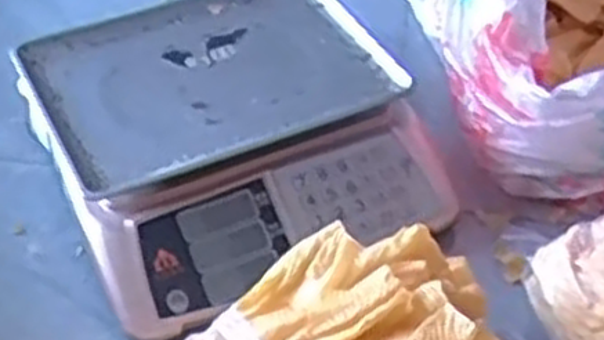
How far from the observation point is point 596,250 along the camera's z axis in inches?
32.43

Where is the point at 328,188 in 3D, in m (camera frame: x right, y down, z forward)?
(0.024, 0.017, 0.918)

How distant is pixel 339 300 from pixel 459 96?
341 millimetres

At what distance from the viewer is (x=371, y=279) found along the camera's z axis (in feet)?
2.274

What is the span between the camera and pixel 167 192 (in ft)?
2.890

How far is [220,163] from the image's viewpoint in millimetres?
896

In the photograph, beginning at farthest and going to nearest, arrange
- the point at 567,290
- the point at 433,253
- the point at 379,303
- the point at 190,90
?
1. the point at 190,90
2. the point at 567,290
3. the point at 433,253
4. the point at 379,303

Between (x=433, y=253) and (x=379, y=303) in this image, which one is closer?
(x=379, y=303)

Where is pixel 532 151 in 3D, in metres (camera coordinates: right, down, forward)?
(0.211, -0.017, 0.920)

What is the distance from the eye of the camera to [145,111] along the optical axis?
933 mm

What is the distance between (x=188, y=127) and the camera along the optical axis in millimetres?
909

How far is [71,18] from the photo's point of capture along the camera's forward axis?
1.199m

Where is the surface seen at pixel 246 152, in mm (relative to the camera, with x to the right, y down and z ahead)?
(-51, -16, 902)

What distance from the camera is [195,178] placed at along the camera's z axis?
89.0 centimetres

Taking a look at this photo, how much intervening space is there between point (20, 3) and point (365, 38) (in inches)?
18.76

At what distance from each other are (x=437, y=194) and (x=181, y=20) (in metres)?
0.323

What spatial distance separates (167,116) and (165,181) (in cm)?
7.5

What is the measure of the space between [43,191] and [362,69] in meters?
0.340

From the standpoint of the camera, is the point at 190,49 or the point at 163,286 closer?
the point at 163,286

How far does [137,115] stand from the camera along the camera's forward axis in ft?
3.048

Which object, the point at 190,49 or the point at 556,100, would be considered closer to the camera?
the point at 556,100

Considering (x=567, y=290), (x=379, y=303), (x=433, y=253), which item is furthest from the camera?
(x=567, y=290)

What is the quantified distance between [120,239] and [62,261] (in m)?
0.094
